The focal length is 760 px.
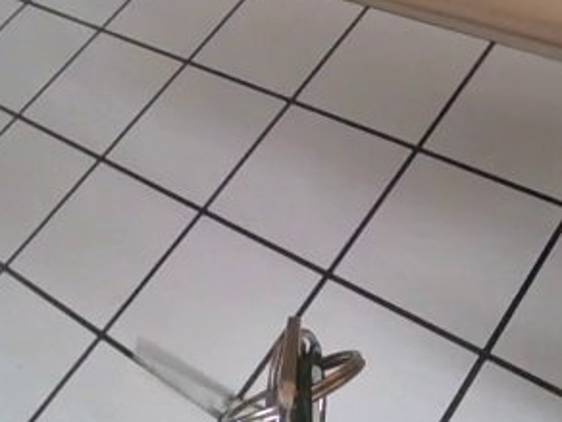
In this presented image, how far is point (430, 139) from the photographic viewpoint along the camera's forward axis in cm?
47.4

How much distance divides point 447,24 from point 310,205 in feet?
0.549

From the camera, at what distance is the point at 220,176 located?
50.2 cm

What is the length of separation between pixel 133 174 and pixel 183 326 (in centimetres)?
13.0

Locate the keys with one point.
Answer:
(293, 392)

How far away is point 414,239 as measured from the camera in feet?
1.432

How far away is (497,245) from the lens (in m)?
0.421

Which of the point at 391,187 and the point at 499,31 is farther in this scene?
the point at 499,31

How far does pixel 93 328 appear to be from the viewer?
0.460 meters

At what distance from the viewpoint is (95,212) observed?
51.3 centimetres

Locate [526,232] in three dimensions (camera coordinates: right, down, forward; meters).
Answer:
(0.136, 0.012, 0.421)

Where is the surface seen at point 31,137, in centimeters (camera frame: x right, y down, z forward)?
(-18.8, -5.5, 57.3)

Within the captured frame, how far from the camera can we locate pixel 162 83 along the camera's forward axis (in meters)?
0.568

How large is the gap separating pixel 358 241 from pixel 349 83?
12.7cm

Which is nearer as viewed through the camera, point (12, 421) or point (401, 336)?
point (401, 336)

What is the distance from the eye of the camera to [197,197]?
1.631 ft

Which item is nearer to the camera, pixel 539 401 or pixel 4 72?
pixel 539 401

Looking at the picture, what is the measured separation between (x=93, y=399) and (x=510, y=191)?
268 mm
